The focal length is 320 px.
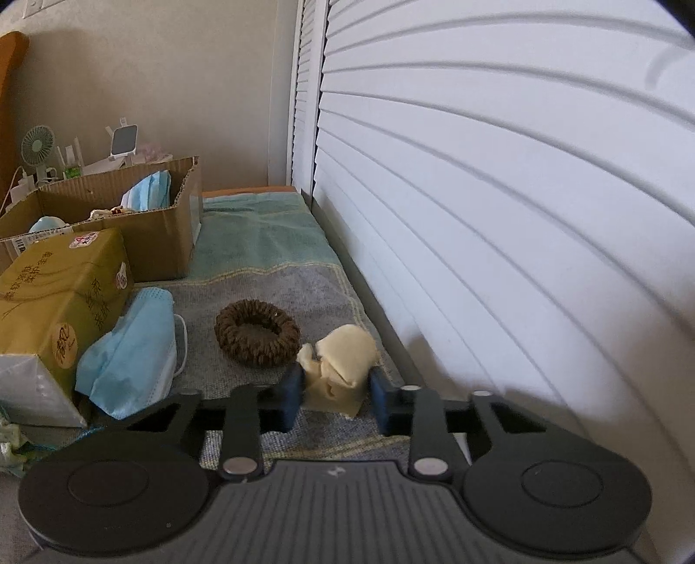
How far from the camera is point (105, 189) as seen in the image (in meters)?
0.28

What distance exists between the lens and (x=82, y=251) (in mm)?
157

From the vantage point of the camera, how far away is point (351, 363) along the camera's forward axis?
0.436ft

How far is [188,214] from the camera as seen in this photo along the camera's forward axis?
0.25 metres

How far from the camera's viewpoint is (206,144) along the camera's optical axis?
0.80m

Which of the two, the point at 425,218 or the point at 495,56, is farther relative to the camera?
the point at 425,218

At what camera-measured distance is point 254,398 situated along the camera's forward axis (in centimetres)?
8.6

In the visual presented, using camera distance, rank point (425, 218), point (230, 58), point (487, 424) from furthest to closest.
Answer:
point (230, 58), point (425, 218), point (487, 424)

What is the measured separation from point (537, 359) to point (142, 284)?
0.867 feet

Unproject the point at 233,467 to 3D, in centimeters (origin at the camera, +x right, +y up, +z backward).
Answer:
(-2.0, -3.4, -5.5)

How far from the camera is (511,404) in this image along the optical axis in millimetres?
79

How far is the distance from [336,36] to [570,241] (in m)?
0.33

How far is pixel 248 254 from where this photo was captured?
0.27m

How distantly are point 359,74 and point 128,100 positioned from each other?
81.3 cm

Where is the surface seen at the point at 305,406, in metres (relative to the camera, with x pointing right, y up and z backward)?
(-0.015, -0.050, -0.142)

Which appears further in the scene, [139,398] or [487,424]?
[139,398]

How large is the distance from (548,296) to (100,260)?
234mm

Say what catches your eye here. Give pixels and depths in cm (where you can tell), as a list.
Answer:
- gold tissue box [57, 295]
- cardboard box [165, 243]: 21.6 cm
- blue face mask [148, 191]: 26.2 cm
- gray mat [269, 282]: 23.2 cm
